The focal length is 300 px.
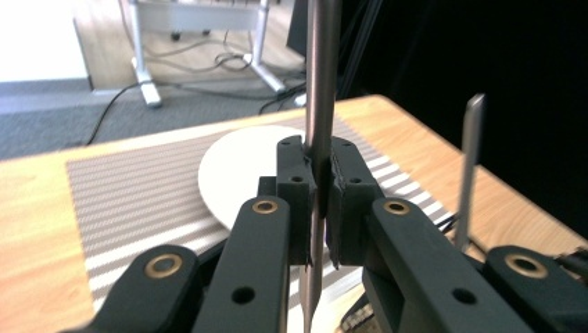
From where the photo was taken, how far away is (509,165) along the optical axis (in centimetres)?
103.6

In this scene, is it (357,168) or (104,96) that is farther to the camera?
(104,96)

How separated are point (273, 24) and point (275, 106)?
86.2 cm

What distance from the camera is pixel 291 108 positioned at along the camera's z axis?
72.99 inches

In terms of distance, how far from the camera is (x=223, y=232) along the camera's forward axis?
0.341 m

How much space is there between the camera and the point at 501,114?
1.027 metres

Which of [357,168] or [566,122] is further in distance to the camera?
[566,122]

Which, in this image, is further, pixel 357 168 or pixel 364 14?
pixel 364 14

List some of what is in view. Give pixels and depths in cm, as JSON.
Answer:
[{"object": "shaft", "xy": [319, 104], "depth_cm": 8.6}]

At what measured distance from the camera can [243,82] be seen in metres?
1.976

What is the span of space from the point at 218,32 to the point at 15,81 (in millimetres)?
1277

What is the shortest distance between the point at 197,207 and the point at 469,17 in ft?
3.841

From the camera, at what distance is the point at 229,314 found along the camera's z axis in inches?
1.82

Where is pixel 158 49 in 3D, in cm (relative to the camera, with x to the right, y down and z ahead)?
(-91.0, -79.0, 201.4)

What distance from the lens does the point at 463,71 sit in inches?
43.91

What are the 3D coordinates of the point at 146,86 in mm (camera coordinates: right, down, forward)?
(-807, -437, 1635)

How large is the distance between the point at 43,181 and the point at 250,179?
237 millimetres

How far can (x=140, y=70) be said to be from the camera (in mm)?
1678
